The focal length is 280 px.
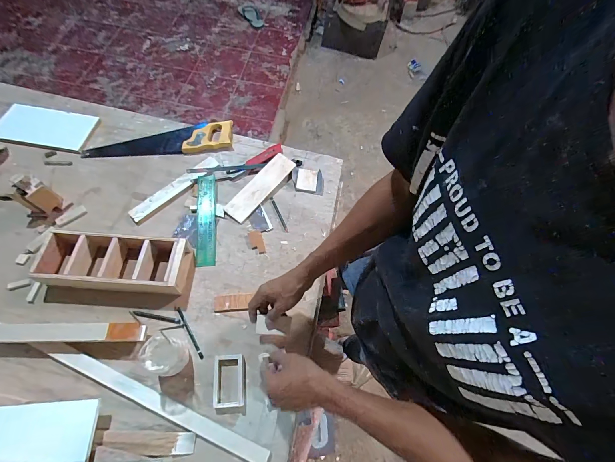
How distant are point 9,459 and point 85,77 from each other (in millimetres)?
2275

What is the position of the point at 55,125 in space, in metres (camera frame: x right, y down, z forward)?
(-0.751, -0.315, 0.849)

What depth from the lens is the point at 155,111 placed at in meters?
1.776

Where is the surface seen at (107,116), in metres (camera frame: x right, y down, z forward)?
(-0.619, -0.355, 0.881)

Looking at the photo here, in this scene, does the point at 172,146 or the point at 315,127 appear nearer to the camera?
the point at 172,146

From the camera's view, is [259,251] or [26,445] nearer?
[26,445]

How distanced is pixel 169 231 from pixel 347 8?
2.019 meters

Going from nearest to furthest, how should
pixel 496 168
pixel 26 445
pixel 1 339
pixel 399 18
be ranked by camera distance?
pixel 496 168, pixel 26 445, pixel 1 339, pixel 399 18

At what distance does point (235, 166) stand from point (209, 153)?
0.101m

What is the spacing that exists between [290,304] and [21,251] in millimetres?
656

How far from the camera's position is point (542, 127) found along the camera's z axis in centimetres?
19.6

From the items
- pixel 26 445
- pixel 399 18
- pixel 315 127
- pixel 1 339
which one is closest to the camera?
pixel 26 445

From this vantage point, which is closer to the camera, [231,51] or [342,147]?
[342,147]

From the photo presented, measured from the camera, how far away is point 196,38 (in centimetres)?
209.0

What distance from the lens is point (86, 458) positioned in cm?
45.5

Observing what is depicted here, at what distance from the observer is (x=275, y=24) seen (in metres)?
2.166

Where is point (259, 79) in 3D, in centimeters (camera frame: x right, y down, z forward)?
(-31.3, -99.3, 187.0)

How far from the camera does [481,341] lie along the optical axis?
0.727ft

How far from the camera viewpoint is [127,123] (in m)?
0.864

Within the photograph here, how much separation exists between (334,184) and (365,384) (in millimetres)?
898

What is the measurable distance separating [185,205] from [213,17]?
218.0 centimetres

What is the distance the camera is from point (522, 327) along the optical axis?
19.6 cm

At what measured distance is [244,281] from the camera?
0.670m
